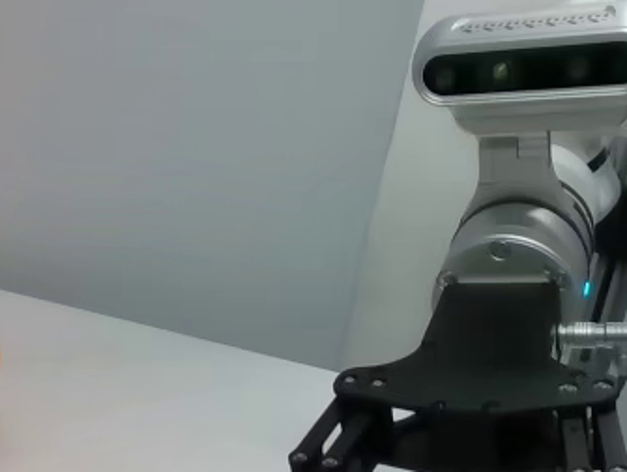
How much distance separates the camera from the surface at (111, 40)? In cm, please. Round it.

Approx. 90 centimetres

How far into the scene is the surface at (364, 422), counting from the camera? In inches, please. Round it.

Approx. 16 inches

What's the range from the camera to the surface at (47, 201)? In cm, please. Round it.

Approx. 92 centimetres

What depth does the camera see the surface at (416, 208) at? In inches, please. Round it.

Approx. 104 inches

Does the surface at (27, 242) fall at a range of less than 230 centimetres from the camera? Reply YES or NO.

YES

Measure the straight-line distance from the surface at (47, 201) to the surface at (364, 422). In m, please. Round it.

Approx. 0.57 metres

